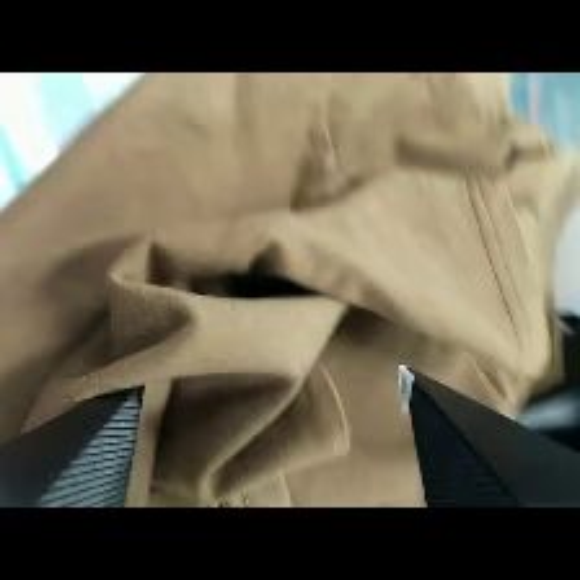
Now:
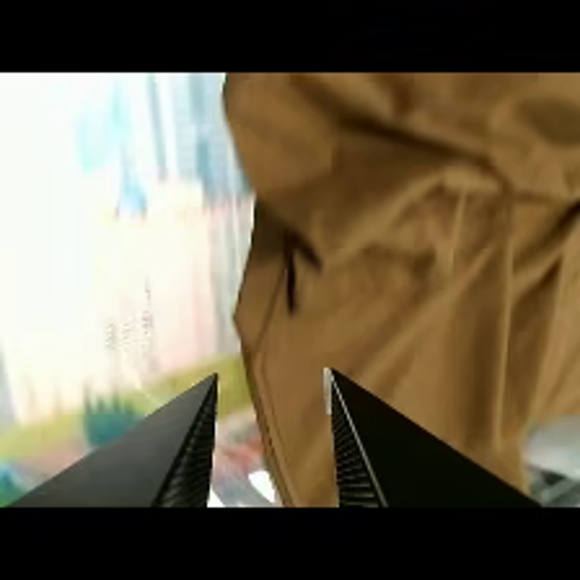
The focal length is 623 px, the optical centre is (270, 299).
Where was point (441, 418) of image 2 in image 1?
[314, 455]
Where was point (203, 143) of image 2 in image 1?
out of view
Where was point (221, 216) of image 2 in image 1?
out of view
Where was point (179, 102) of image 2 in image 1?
out of view
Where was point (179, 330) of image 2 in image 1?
out of view
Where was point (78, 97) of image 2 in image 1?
out of view
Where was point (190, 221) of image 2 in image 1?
out of view
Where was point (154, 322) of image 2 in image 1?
out of view
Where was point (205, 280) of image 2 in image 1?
out of view
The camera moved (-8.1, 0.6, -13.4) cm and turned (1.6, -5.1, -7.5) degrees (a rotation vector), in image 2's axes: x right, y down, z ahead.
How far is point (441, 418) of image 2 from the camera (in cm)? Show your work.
Match in image 1: (314, 455)
Lens distortion: small
Corrected for the turn = (314, 455) rotated by (-1.6, 5.1, 7.5) degrees = (348, 483)
Shift in x = 348 − 441 = -93 px
Pixels from centre = 348 − 270 = 78 px
Depth = (focal length × move right − pixels from centre × move ahead) ÷ shift = (623 × (-8.1) − 78 × (-13.4)) ÷ (-93) = (-5046.3 − (-1045.2)) ÷ (-93) = -4001.1 ÷ (-93) = 43.0 cm
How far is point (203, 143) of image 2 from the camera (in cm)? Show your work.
Match in image 1: out of view, so can't triangulate
Estimated depth ≈ 27.3 cm
